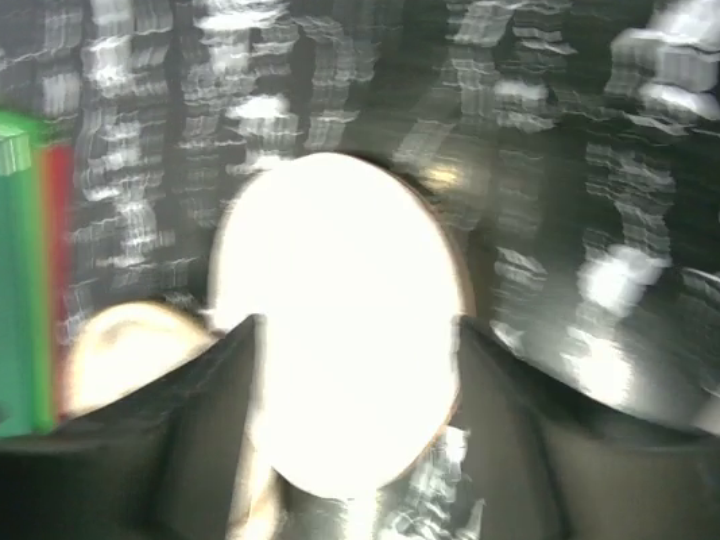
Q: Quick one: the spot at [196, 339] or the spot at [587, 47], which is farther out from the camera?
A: spot at [196, 339]
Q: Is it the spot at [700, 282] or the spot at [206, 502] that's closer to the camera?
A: spot at [206, 502]
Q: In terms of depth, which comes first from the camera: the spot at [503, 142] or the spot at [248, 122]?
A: spot at [503, 142]
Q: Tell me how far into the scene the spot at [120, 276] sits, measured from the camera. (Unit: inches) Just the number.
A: 14.4
